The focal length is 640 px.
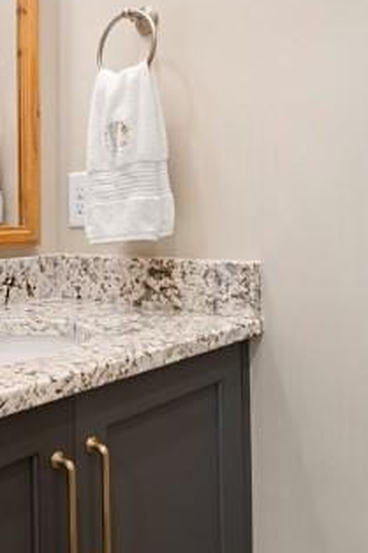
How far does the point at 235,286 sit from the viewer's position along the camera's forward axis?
4.06ft

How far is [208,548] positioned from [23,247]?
728mm

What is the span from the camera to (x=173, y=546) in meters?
1.06

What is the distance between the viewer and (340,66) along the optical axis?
1077mm

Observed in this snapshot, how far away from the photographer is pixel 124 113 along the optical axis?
1229mm

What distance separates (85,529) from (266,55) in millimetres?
836

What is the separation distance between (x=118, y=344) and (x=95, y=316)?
0.30 m

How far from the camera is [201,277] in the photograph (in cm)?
128

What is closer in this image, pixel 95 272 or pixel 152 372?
pixel 152 372

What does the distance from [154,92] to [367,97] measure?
41cm

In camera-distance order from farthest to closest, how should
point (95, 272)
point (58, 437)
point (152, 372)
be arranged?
point (95, 272), point (152, 372), point (58, 437)

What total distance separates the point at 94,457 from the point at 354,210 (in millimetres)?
577

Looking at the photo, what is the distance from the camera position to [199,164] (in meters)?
1.28

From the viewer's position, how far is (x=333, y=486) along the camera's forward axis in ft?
3.84

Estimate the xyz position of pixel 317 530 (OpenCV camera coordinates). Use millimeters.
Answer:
(233, 438, 1197)

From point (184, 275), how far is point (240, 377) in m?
0.23

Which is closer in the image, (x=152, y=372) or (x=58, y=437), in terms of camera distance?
(x=58, y=437)

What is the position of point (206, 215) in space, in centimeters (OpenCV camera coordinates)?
(4, -13, 128)

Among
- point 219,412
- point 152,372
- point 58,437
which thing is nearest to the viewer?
point 58,437

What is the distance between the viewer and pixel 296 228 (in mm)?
1162

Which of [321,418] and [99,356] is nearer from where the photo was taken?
[99,356]

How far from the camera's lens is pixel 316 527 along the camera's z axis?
47.2 inches

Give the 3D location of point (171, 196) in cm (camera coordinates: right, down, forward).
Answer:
(-2, -16, 125)
